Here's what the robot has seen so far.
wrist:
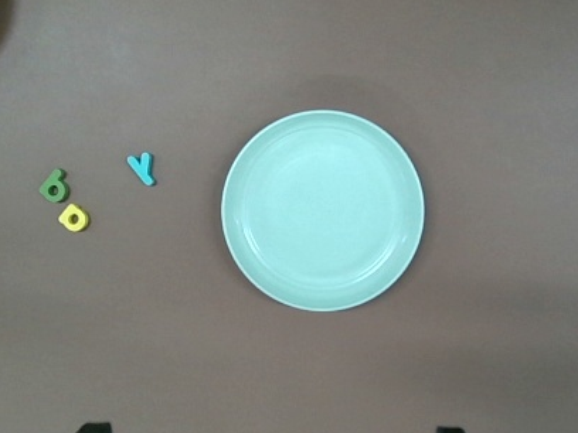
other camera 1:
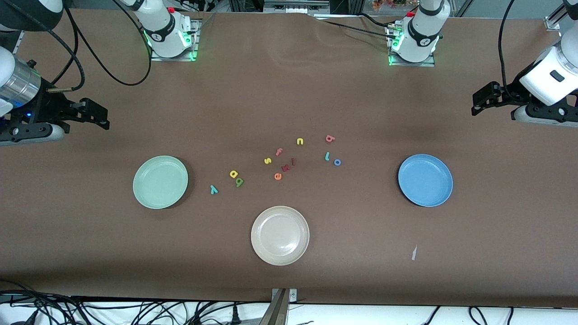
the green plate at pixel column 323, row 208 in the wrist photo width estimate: 20.1 centimetres
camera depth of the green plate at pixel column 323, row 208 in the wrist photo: 55.8 centimetres
